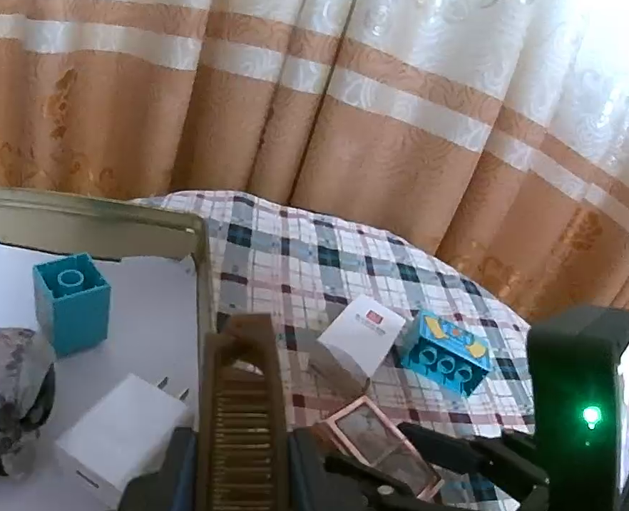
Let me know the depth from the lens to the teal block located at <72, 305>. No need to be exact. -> 180mm
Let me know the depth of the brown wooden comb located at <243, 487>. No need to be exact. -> 94mm
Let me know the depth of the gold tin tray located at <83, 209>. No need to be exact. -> 251mm
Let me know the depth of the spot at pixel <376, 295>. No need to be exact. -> 375mm
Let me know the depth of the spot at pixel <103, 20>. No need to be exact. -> 401mm
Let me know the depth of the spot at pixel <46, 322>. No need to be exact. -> 184mm
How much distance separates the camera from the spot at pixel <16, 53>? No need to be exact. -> 394mm
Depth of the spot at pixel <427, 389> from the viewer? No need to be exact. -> 298mm
